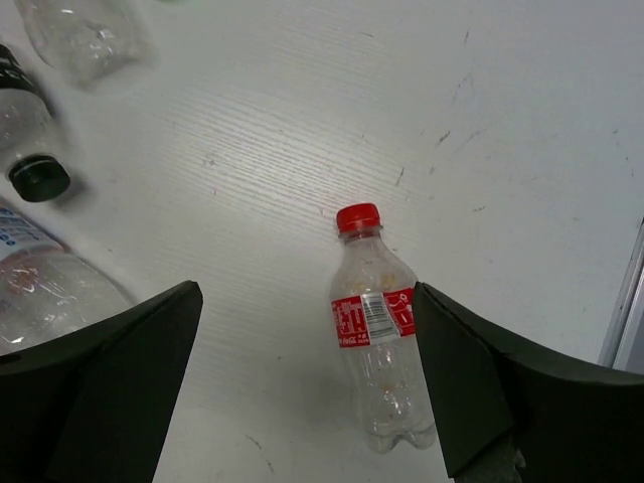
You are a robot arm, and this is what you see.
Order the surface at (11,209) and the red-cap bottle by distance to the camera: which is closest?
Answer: the red-cap bottle
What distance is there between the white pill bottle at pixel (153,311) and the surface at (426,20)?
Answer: I don't see any white pill bottle in this image.
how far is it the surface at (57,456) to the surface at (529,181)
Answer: 12.5 in
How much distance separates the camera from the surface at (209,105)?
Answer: 11.6 in
